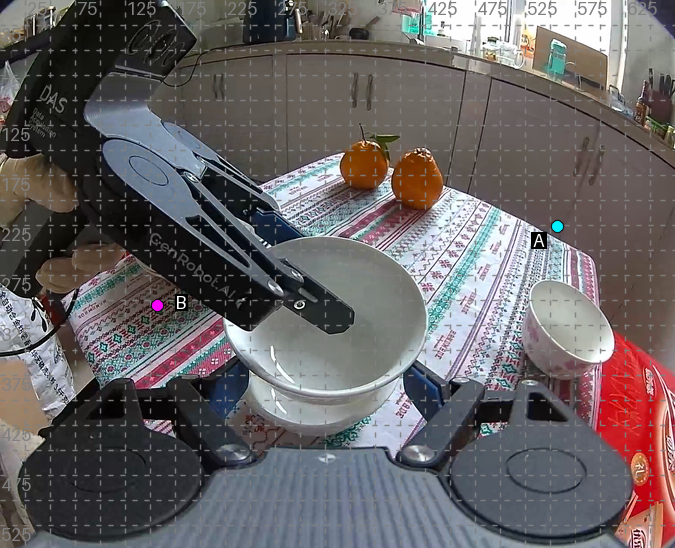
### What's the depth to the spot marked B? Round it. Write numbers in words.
Twelve inches.

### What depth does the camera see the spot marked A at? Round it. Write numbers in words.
Thirty-four inches.

